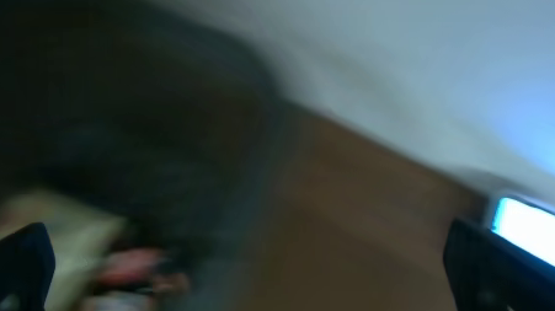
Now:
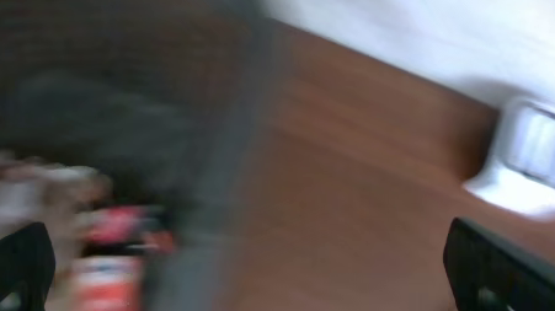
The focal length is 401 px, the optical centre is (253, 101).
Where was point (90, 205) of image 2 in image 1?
[109, 246]
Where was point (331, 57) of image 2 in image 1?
[339, 136]
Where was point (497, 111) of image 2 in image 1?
[485, 199]
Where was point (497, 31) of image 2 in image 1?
[485, 127]
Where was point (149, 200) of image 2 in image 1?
[166, 246]
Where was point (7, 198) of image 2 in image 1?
hidden
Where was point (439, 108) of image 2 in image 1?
[436, 193]
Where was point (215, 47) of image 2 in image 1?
[237, 117]
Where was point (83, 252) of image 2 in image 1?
[96, 290]
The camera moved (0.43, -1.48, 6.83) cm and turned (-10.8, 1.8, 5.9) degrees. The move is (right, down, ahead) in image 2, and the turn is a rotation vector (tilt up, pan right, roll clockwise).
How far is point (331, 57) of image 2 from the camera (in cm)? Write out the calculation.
In image 1: (339, 136)
Lens distortion: small
Without the rotation = (339, 136) rotated by (10.8, -1.8, -5.9) degrees = (325, 52)
Shift in x = 325 - 331 = -6 px, too small to triangulate
Estimated depth ≈ 57.0 cm
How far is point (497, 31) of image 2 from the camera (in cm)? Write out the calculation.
In image 1: (485, 127)
Lens distortion: small
Without the rotation = (485, 127) rotated by (10.8, -1.8, -5.9) degrees = (468, 28)
Shift in x = 468 - 497 = -29 px
Pixels from centre = 468 - 253 = 215 px
Depth = (focal length * move right - pixels from centre * move ahead) / shift = (401 * 0.43 - 215 * 6.83) / (-29) = (172.43 - 1468.45) / (-29) = -1296.02 / (-29) = 44.7 cm
